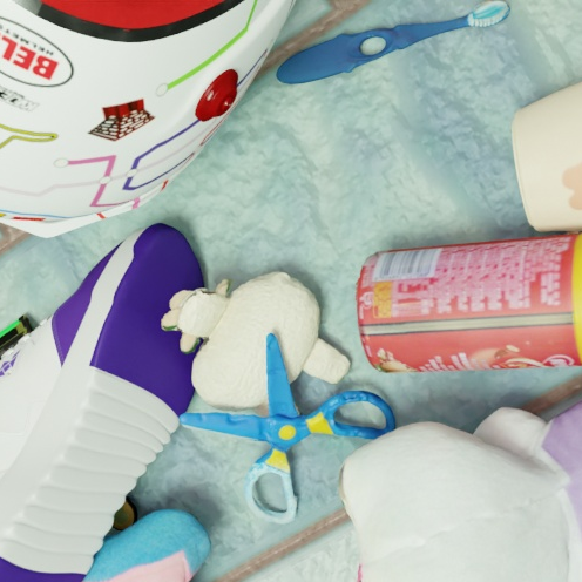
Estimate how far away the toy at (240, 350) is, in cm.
60.6
